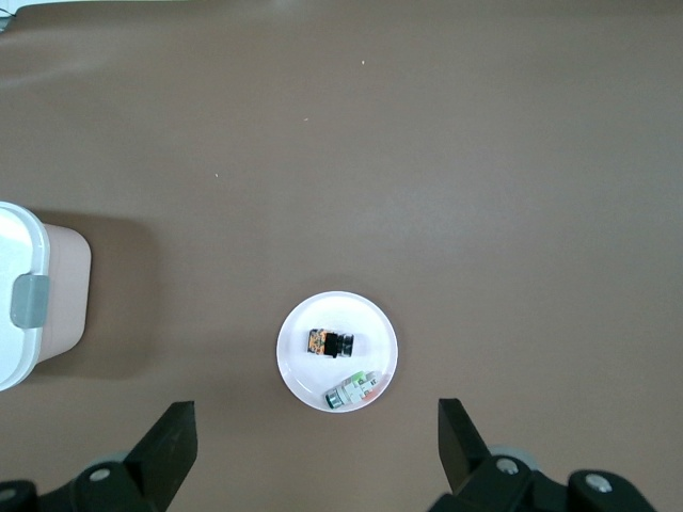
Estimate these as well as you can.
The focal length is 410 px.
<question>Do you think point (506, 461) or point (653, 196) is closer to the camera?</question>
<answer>Should be point (506, 461).</answer>
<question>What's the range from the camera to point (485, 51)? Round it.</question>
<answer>Roughly 0.65 metres from the viewpoint.</answer>
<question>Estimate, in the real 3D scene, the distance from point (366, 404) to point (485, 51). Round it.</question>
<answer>About 0.58 metres apart.</answer>
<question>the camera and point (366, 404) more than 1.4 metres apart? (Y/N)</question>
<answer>N</answer>
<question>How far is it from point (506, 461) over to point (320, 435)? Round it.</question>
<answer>The distance is about 0.59 metres.</answer>
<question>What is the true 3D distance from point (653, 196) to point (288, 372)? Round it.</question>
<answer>Looks like 0.63 metres.</answer>
